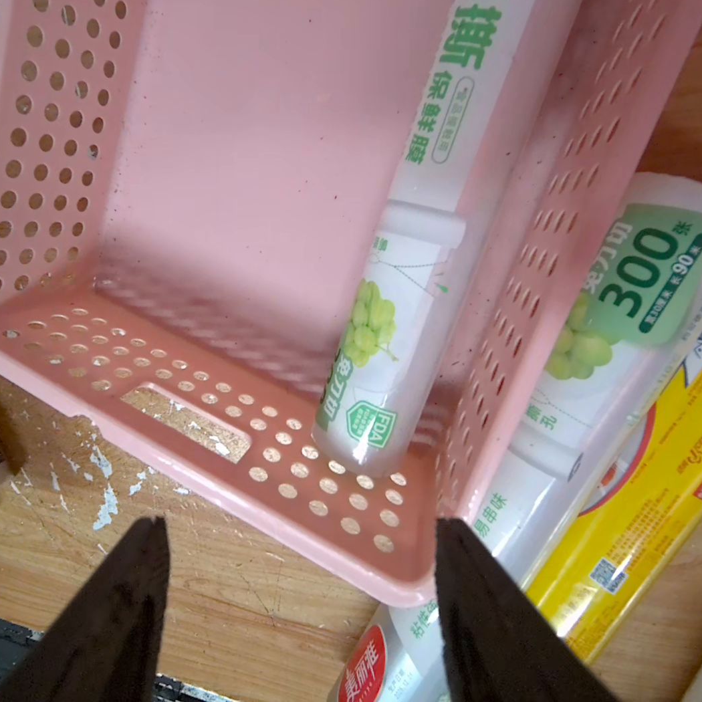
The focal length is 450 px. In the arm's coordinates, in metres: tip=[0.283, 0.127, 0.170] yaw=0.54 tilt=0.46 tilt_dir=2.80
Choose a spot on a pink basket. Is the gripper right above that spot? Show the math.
Pink basket: at (218, 40)
Spot straight below the gripper: (388, 387)
Offset right in the picture ≈ -0.104 m
Offset up in the picture ≈ 0.163 m
Picture right, in the arm's axes = (cos(yaw), sin(yaw)) = (cos(0.54), sin(0.54)) = (0.858, 0.514)
Picture up, in the arm's axes = (-sin(yaw), cos(yaw)) = (-0.514, 0.858)
Move = offset right × picture right + offset up × picture up = -0.104 × (0.858, 0.514) + 0.163 × (-0.514, 0.858) = (-0.173, 0.086) m
New position = tip + move = (0.283, 0.127) + (-0.173, 0.086) = (0.110, 0.213) m
Length of the move = √((-0.173)² + 0.086²) = 0.193 m
Lined up (within 0.02 m)? 0.193 ≥ 0.02, so no
